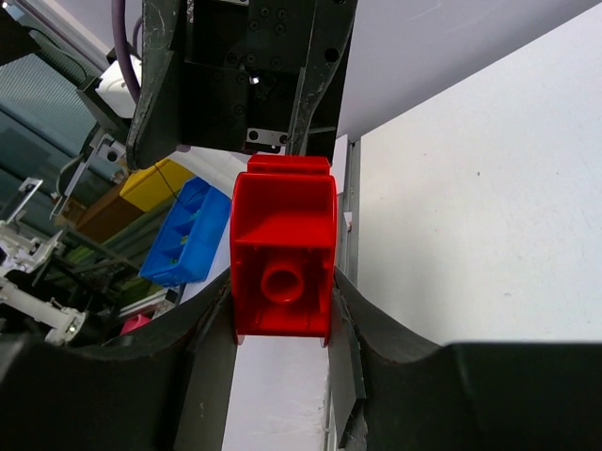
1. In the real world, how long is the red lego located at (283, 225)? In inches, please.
2.5 inches.
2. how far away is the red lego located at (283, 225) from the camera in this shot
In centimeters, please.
11.5 centimeters.
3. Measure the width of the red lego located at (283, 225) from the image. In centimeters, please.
3.1 centimeters.
